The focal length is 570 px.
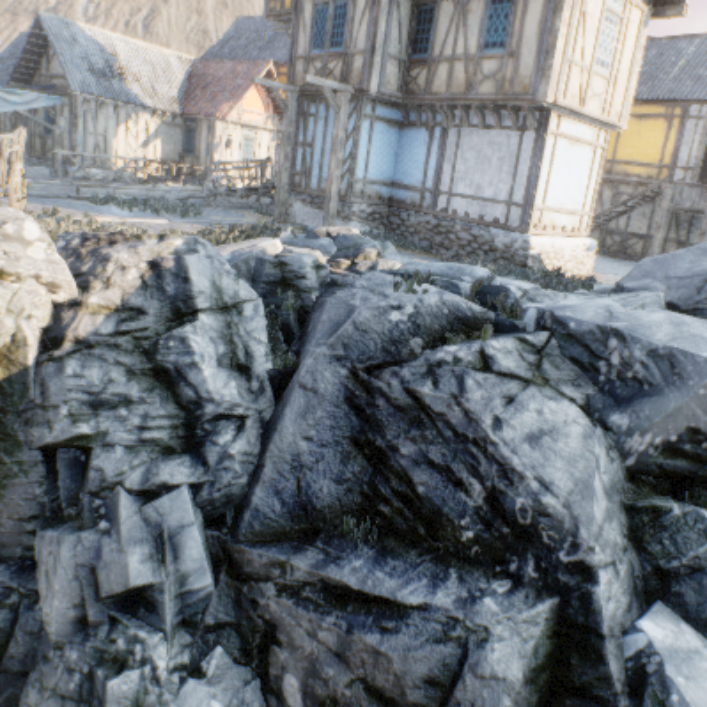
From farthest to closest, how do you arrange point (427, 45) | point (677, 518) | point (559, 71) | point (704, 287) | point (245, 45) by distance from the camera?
point (245, 45) > point (427, 45) > point (559, 71) > point (704, 287) > point (677, 518)

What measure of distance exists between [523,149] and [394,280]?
20.8ft

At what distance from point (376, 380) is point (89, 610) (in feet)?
15.5

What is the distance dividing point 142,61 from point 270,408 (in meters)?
24.1

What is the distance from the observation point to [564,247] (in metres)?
13.9

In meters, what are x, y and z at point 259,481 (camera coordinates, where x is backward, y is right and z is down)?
(-8.58, -1.32, 1.79)

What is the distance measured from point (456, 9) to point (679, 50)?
12.6 m

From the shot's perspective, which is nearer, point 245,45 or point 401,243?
point 401,243

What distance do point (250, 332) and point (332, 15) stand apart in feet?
35.4

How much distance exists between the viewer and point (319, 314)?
9.27 metres

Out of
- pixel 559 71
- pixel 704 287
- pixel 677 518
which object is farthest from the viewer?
pixel 559 71

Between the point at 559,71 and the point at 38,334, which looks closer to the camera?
the point at 38,334

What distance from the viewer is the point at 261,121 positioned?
2796 centimetres

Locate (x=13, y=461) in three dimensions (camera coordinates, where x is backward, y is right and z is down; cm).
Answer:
(-829, -459, 141)

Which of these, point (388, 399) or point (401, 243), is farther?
point (401, 243)

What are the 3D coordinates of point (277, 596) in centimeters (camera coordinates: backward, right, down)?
(-816, -99, 321)

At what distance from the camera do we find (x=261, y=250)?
10426mm

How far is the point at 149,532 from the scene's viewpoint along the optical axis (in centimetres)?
812

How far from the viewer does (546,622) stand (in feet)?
24.4

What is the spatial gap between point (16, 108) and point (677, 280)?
78.5ft

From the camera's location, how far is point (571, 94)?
12.3m

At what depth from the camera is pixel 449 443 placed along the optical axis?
8220 mm

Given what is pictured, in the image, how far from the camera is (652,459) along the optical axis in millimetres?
8476
